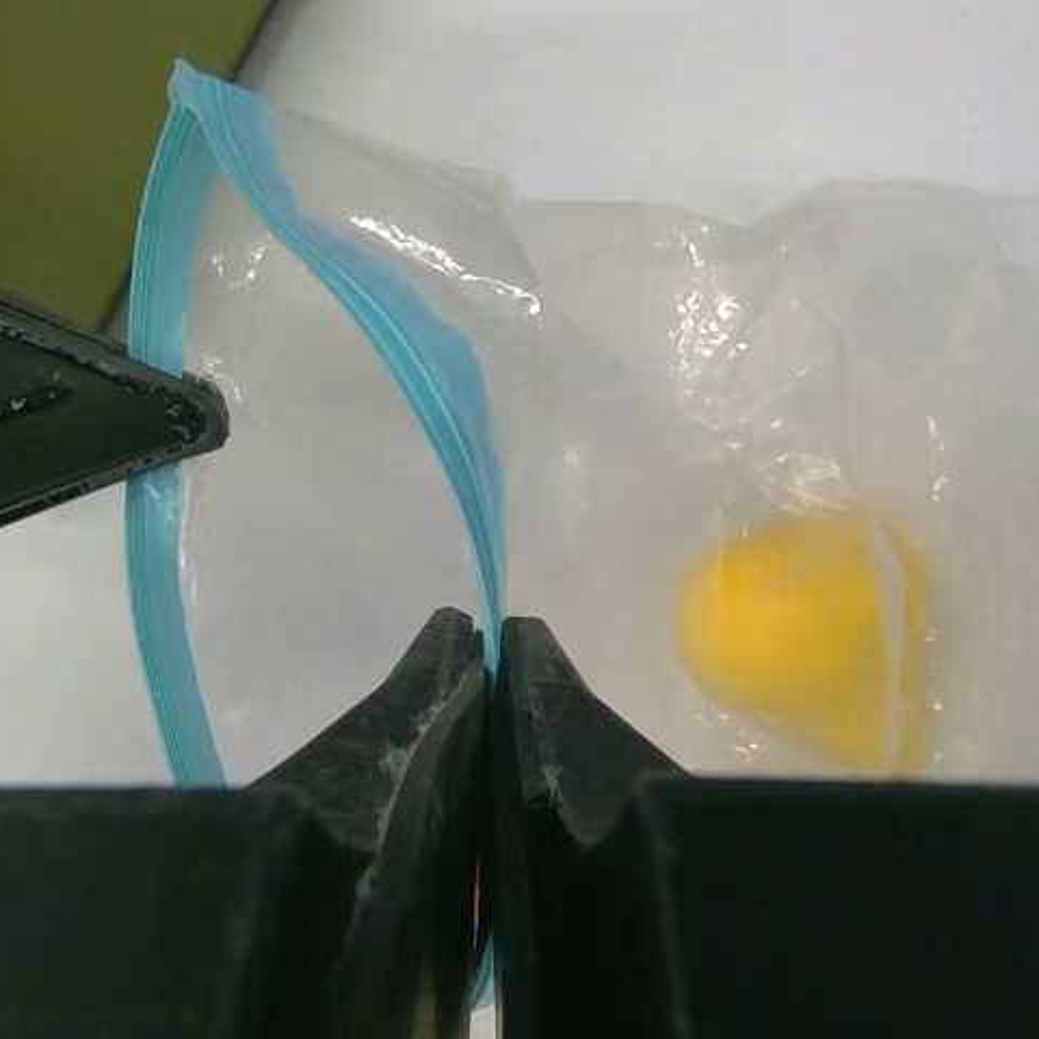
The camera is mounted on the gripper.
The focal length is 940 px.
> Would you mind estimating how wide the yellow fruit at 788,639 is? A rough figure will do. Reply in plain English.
8 cm wide.
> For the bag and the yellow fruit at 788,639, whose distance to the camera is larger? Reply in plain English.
The bag is further.
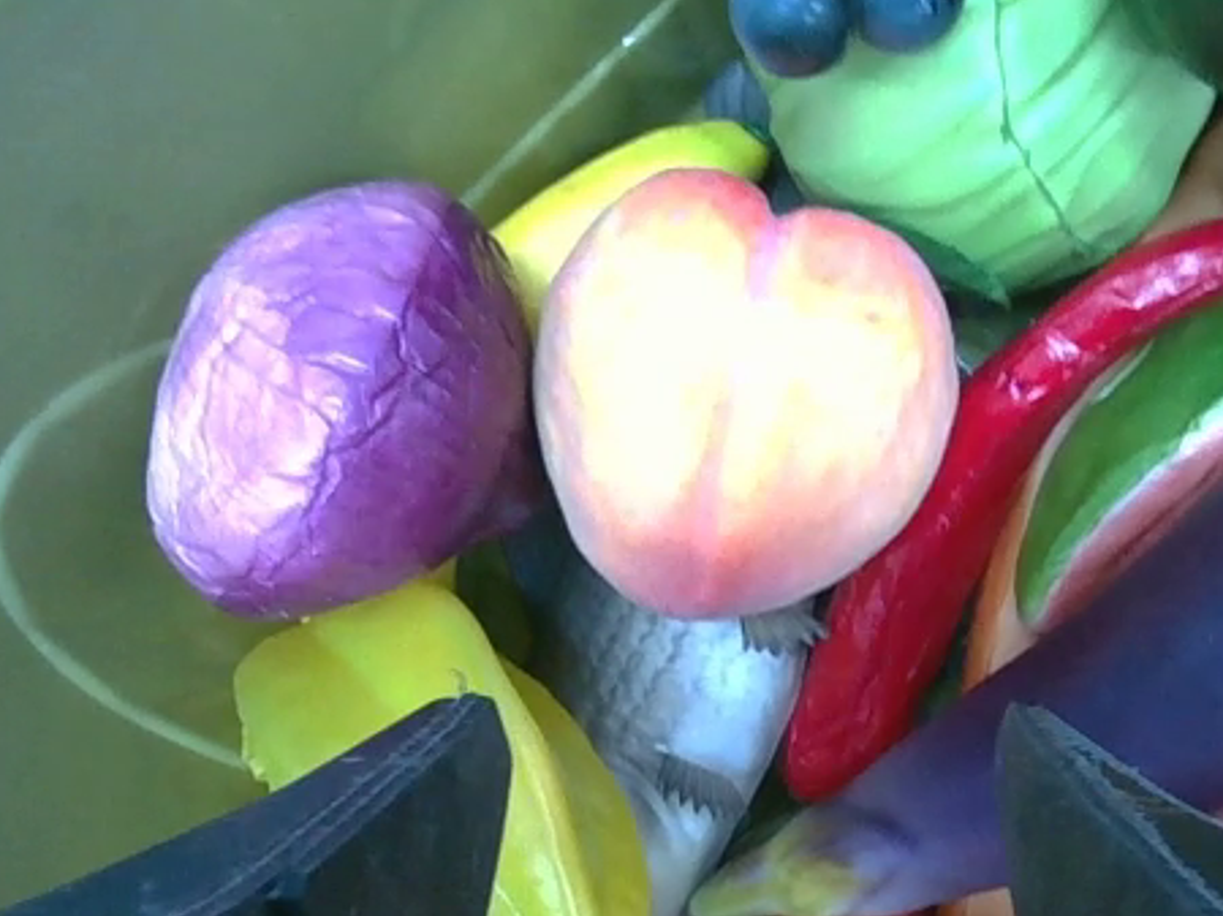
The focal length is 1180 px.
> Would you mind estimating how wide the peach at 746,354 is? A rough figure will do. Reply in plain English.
7 cm wide.
